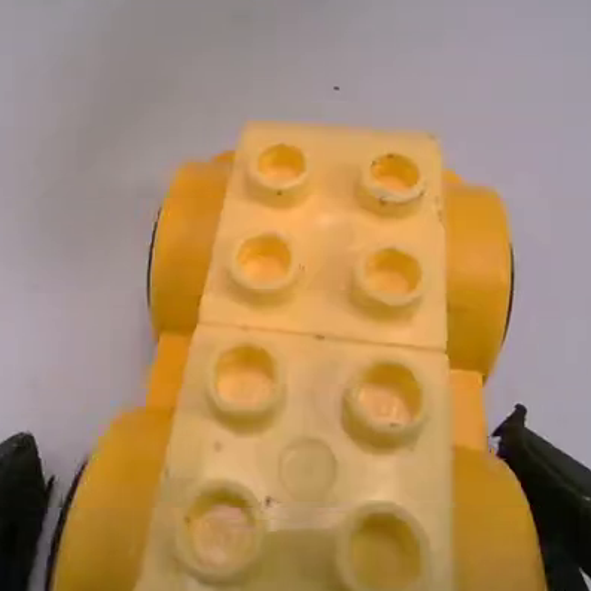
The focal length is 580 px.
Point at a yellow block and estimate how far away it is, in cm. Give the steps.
Location: (304, 490)
Opposite edges: (165, 462), (450, 462)
Size in the image = 450 − 165 = 285 px
True size ≈ 3.1 cm
Depth = focal length × true size / size in the image = 580 × 3.1 / 285 = 6.3 cm
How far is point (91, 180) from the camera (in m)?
0.139
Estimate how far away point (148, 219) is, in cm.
13.2
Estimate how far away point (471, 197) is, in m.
0.091
